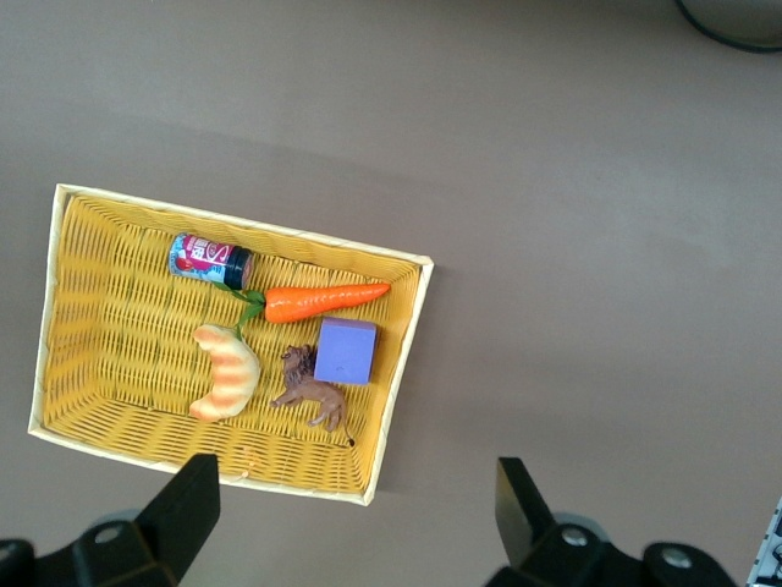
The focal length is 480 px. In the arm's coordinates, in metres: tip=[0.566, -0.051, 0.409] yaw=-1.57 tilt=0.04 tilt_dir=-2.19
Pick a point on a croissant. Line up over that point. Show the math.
Croissant: pixel (235, 363)
Where the gripper would land: (369, 300)
Error right in the image ≈ -0.151 m
Error up in the image ≈ -0.066 m
Image right, in the arm's axes = (cos(yaw), sin(yaw)) = (cos(-1.57), sin(-1.57)) = (0.001, -1.000)
Image up, in the arm's axes = (-sin(yaw), cos(yaw)) = (1.000, 0.001)
Move = error right × image right + error up × image up = -0.151 × (0.001, -1.000) + (-0.066) × (1.000, 0.001) = (-0.066, 0.151) m
New position = tip + move = (0.566, -0.051) + (-0.066, 0.151) = (0.500, 0.100) m
Distance to move = √((-0.066)² + 0.151²) = 0.165 m
Lined up before moving (within 0.02 m)? 0.165 ≥ 0.02, so no
